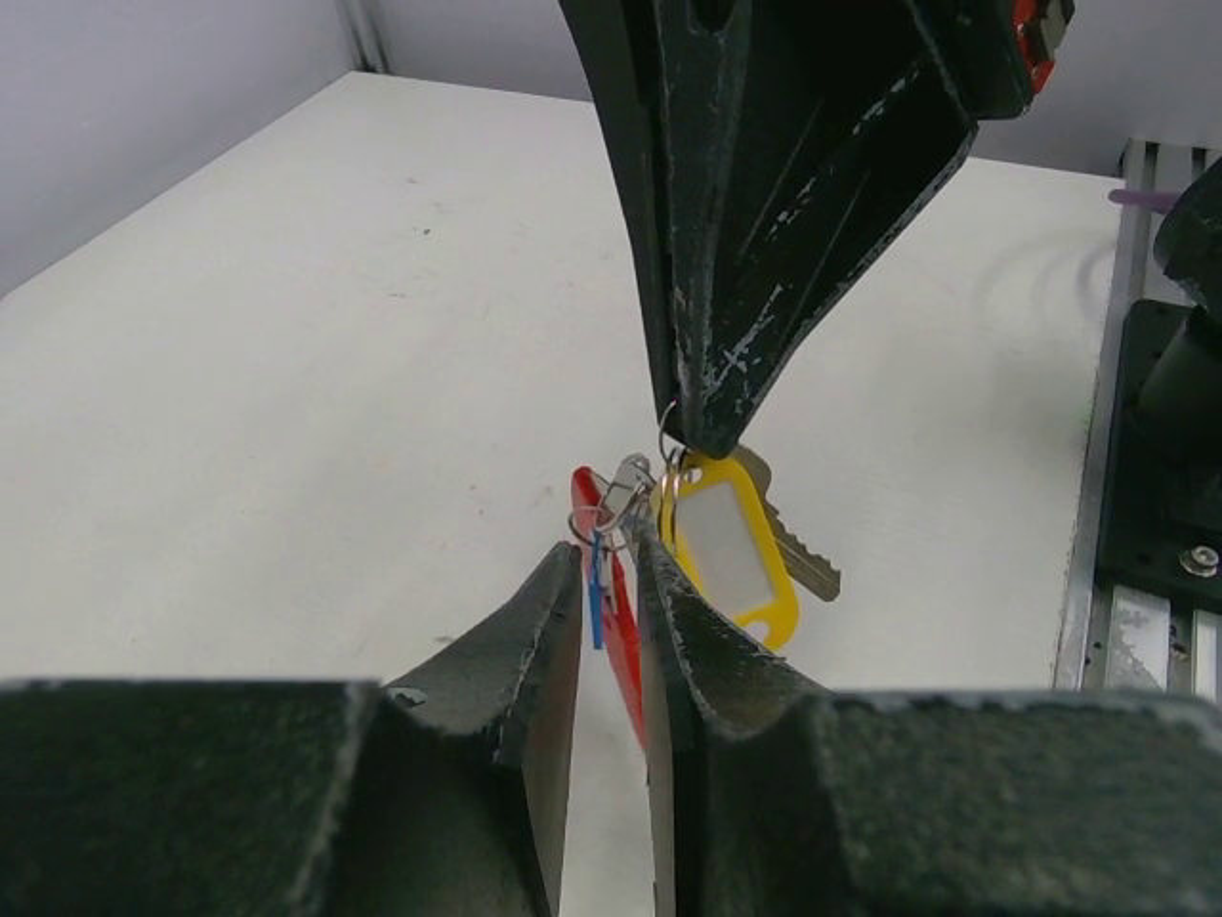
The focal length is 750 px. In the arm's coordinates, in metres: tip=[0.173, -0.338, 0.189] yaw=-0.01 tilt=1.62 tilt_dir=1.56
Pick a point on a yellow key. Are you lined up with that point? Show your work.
Yellow key: pixel (722, 545)
Going straight down, the gripper lands at: (649, 827)
Offset right in the image ~ 0.023 m
Offset up in the image ~ 0.009 m
Image right, in the arm's axes = (cos(yaw), sin(yaw)) = (cos(-0.01), sin(-0.01)) = (1.000, -0.010)
Image up, in the arm's axes = (-sin(yaw), cos(yaw)) = (0.010, 1.000)
Move = offset right * image right + offset up * image up = 0.023 * (1.000, -0.010) + 0.009 * (0.010, 1.000) = (0.023, 0.009) m
Target = tip + move = (0.173, -0.338) + (0.023, 0.009) = (0.196, -0.329) m
Length of the move = sqrt(0.023**2 + 0.009**2) = 0.025 m
Lined up (within 0.02 m)? 0.025 >= 0.02, so no
